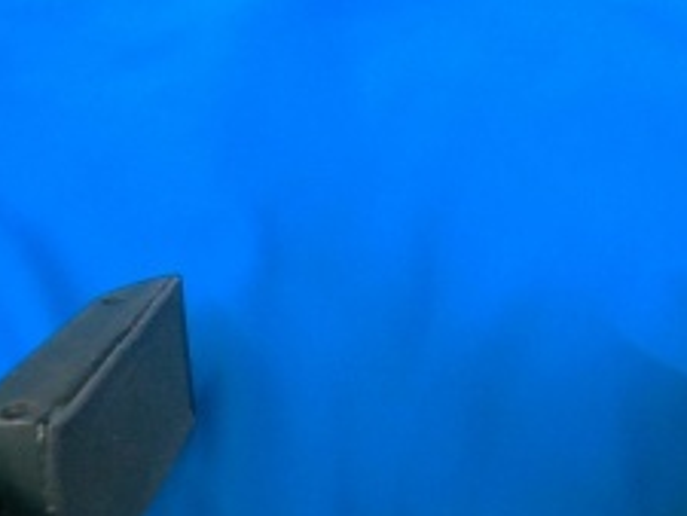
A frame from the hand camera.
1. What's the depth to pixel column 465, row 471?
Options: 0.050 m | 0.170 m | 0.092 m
0.092 m
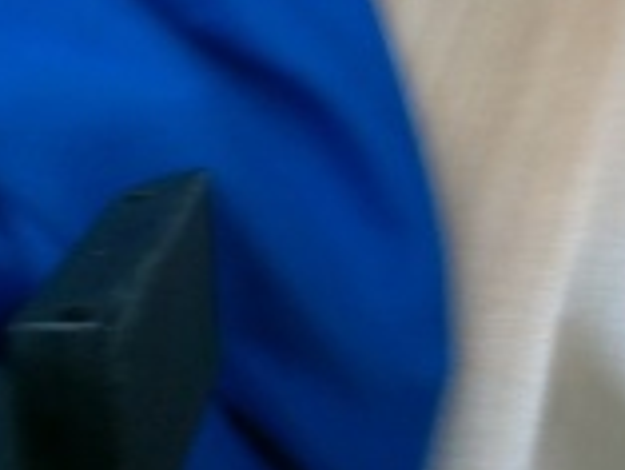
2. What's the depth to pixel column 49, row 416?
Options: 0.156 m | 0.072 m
0.072 m
